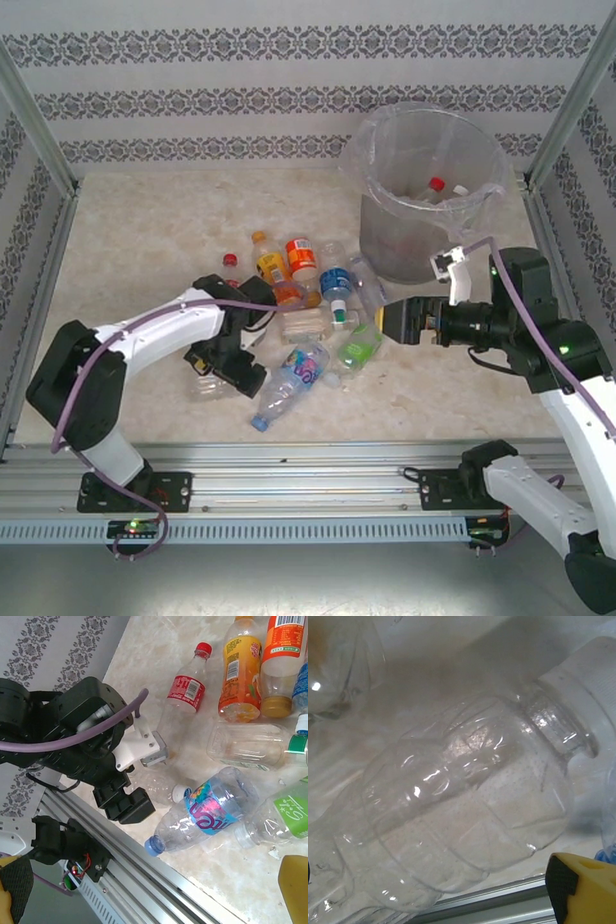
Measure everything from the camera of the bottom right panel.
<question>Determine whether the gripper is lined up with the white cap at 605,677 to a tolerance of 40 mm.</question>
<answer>no</answer>
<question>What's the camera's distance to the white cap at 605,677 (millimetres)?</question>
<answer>73 mm</answer>
